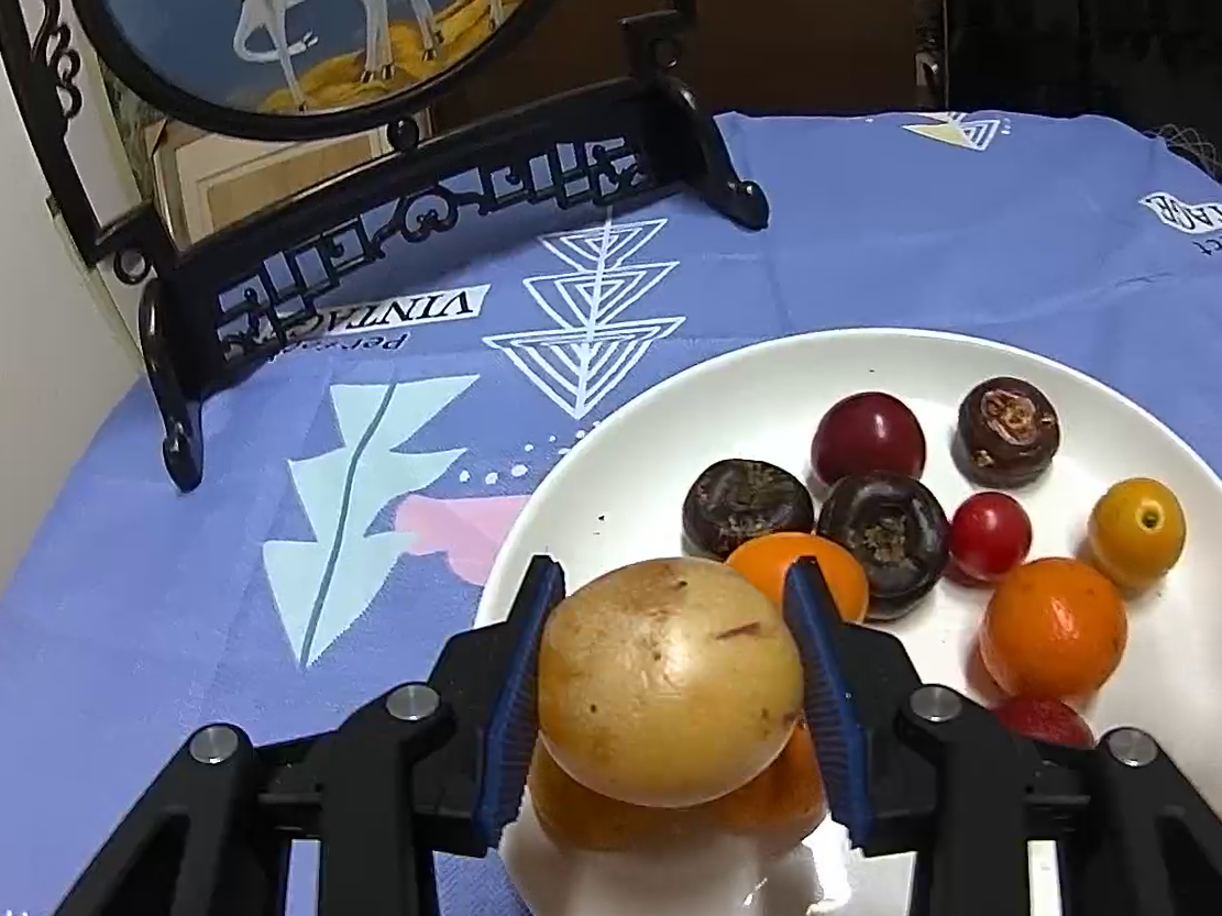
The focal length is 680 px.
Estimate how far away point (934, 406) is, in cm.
25.5
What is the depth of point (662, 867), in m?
0.15
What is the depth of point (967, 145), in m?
0.49
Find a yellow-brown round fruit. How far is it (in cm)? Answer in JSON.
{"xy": [671, 682], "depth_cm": 8.7}
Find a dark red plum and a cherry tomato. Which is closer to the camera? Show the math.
Dark red plum: at (869, 437), depth ≈ 21.3 cm
Cherry tomato: at (990, 536), depth ≈ 18.8 cm
Comparison: 18.8 < 21.3
Closer: cherry tomato
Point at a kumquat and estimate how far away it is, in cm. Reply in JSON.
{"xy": [1135, 530], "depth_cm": 17.3}
